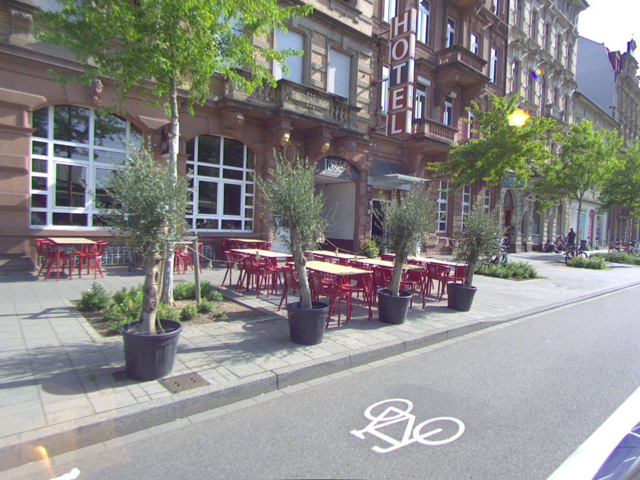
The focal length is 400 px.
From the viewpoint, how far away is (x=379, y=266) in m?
7.21

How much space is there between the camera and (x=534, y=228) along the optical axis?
88.5ft

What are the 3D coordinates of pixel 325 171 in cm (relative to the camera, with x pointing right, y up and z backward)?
(23, 243, -1461)

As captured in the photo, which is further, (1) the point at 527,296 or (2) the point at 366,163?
(2) the point at 366,163

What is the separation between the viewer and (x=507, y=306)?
26.1ft

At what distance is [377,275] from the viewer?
6.94 meters

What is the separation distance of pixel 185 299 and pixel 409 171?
13.1m

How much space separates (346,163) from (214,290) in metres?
9.02

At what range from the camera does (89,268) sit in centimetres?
948

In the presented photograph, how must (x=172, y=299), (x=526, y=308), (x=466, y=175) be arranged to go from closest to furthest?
(x=172, y=299) → (x=526, y=308) → (x=466, y=175)

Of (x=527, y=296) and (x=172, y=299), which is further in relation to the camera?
(x=527, y=296)

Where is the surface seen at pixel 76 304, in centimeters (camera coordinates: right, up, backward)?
(-372, -95, -610)

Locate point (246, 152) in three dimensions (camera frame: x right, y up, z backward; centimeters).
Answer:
(-234, 269, -1269)

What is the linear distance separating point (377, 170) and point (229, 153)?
6812 mm

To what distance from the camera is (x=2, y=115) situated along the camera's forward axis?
8.30m

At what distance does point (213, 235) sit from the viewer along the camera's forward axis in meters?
11.8

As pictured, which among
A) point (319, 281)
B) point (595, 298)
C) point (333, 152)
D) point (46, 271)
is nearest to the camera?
point (319, 281)

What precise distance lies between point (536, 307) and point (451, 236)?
9.80 ft

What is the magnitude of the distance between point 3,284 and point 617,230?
4992 cm

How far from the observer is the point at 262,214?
4.97 metres

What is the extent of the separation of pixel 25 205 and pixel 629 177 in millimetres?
31184

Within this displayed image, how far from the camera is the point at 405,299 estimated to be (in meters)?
7.79

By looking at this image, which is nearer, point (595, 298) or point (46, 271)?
point (46, 271)
